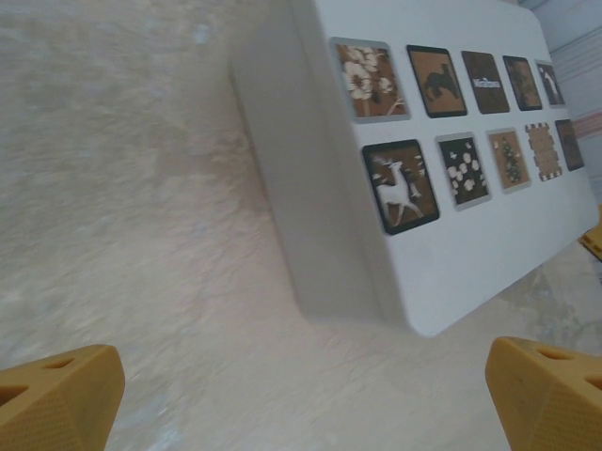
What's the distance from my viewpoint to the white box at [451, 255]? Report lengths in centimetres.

It's 16.9 cm away.

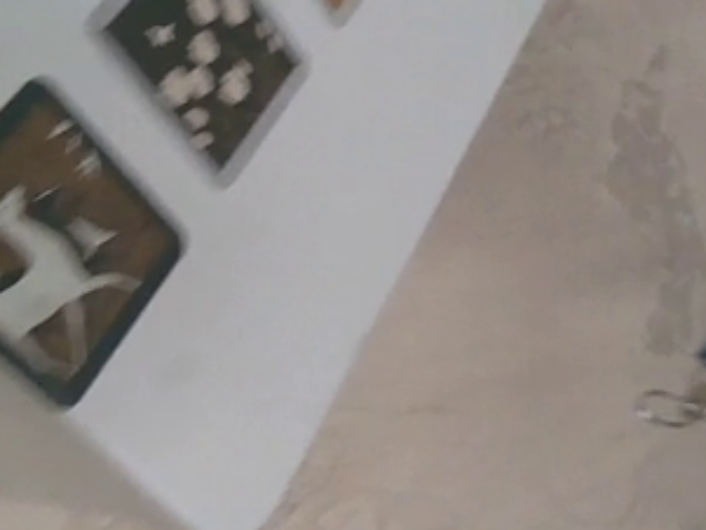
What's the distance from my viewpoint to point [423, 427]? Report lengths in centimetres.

It's 33.9 cm away.

